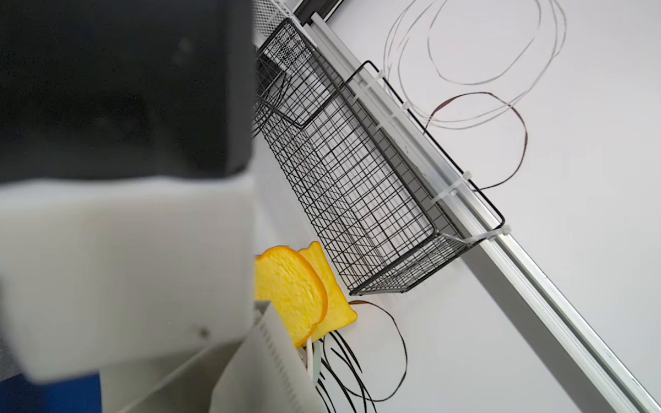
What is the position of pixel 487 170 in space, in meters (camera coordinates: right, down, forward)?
(0.180, -0.038, 0.473)

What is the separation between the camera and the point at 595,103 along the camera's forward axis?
0.43 meters

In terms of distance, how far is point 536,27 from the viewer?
0.47 metres

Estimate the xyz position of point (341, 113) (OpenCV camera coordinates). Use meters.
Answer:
(0.011, -0.119, 0.525)

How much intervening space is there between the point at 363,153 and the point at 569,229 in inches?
9.35

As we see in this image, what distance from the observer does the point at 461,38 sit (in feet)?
1.69

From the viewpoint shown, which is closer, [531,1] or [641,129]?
[641,129]

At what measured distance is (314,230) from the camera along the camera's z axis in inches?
22.03

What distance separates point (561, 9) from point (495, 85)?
0.306 feet

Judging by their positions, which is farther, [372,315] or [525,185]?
[372,315]

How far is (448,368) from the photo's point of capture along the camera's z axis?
45.6cm

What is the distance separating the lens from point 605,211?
415 mm

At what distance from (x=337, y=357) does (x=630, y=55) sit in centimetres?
45.4

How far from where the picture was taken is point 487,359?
17.35 inches

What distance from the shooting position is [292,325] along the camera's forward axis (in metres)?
0.42

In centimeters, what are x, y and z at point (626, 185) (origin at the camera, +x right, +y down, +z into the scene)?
(28.5, -1.7, 41.2)

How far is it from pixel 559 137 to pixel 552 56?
0.09 metres

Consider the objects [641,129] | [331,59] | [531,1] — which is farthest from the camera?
[331,59]

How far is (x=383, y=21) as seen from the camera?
22.53 inches

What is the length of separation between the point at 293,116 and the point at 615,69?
363 mm

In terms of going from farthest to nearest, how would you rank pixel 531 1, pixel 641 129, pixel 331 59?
pixel 331 59, pixel 531 1, pixel 641 129

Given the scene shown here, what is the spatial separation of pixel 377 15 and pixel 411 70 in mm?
106

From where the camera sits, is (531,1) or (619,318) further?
(531,1)
